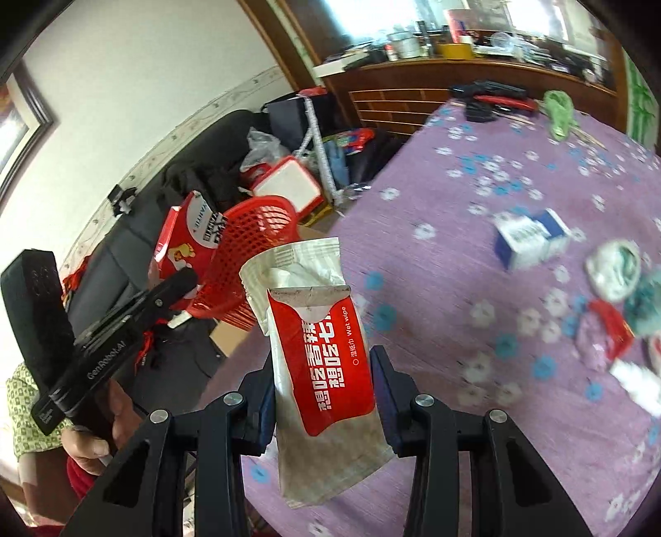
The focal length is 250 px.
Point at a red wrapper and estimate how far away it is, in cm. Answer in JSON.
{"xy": [324, 353], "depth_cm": 9.8}
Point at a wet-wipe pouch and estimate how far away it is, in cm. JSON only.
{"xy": [329, 431], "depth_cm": 8.6}
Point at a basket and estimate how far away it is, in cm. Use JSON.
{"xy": [262, 222], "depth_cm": 40.3}
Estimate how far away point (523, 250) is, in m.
0.168
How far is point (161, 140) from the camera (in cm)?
94.7
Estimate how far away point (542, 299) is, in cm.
16.6
